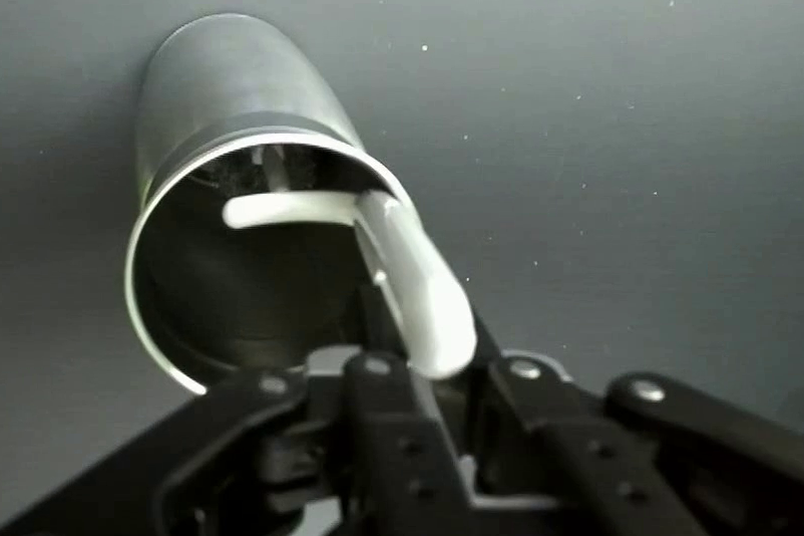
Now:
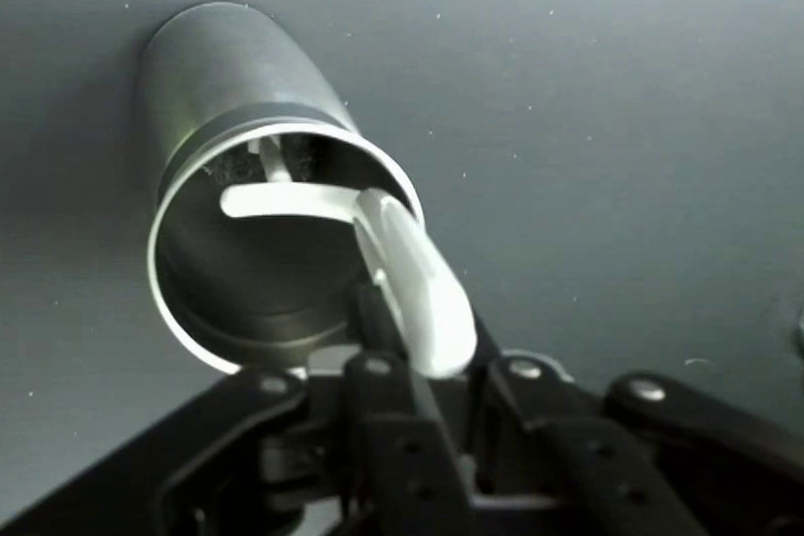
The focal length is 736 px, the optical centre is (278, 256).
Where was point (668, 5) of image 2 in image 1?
[699, 50]
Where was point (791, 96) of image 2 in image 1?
out of view
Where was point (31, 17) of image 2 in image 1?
[102, 256]
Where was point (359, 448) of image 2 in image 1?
on the gripper
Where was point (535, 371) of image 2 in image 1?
on the gripper
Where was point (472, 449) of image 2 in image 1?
on the gripper
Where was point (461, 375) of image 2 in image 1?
on the gripper
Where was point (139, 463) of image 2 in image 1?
on the gripper
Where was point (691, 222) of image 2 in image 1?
[791, 235]
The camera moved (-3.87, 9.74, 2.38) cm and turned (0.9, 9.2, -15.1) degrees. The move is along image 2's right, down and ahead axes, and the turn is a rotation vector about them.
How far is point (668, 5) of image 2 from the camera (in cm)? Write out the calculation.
In image 1: (699, 50)
Lens distortion: small
Corrected for the turn = (699, 50) rotated by (-0.9, -9.2, 15.1) degrees = (588, 170)
Parallax in y = 170 - 5 = 165 px
Pixels from centre = 170 - 256 = -86 px
Depth = (focal length · move down - pixels from centre · move ahead) / parallax = (736 · 9.74 - (-86) · 2.38) / 165 = (7168.64 - (-204.68)) / 165 = 7373.32 / 165 = 44.7 cm
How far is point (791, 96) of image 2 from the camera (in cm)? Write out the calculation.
In image 1: out of view, so can't triangulate
Estimated depth ≈ 48.8 cm
